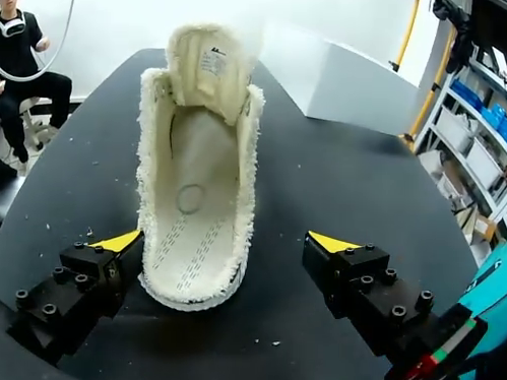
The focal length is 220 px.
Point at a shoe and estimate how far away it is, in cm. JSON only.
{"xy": [208, 58], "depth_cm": 14.5}
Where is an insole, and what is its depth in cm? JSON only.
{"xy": [192, 268], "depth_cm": 11.7}
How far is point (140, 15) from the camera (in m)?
1.154
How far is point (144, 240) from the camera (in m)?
0.109
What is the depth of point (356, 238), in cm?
17.7
